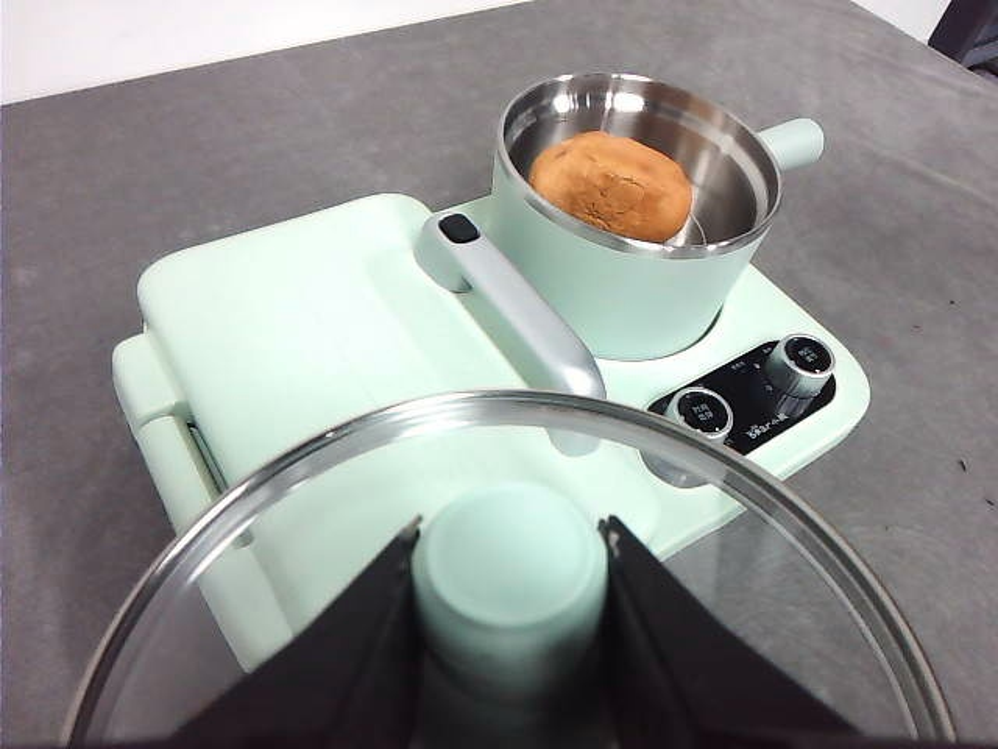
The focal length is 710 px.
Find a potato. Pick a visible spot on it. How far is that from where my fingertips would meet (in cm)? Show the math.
Where the fingertips would meet: at (516, 545), depth ≈ 12.3 cm
Potato: at (612, 183), depth ≈ 38.0 cm
Ahead = object depth - fingertip depth = 38.0 - 12.3 = 25.7 cm
Right of the fingertips ≈ 5.3 cm
Down from the fingertips ≈ -13.3 cm
Total distance = √(ahead² + right² + down²) = √(25.7² + 5.3² + (-13.3)²) = 29.4 cm
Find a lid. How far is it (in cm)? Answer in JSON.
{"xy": [516, 626], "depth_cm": 9.6}
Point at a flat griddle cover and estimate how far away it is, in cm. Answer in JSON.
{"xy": [312, 322], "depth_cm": 35.1}
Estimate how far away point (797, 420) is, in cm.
39.2
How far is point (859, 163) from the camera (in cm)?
67.4
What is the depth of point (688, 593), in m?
0.092
